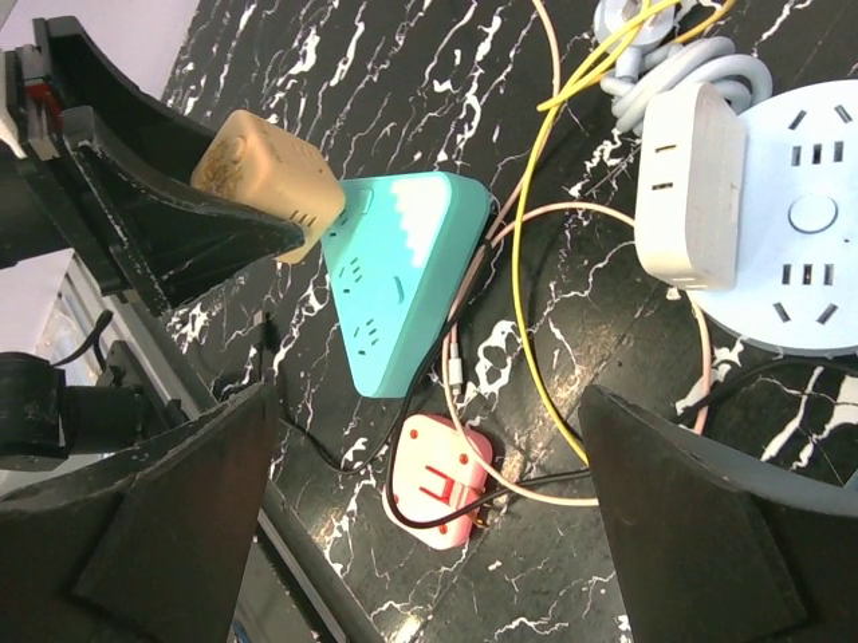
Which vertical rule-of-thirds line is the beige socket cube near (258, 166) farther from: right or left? Right.
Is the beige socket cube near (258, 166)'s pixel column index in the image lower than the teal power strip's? Yes.
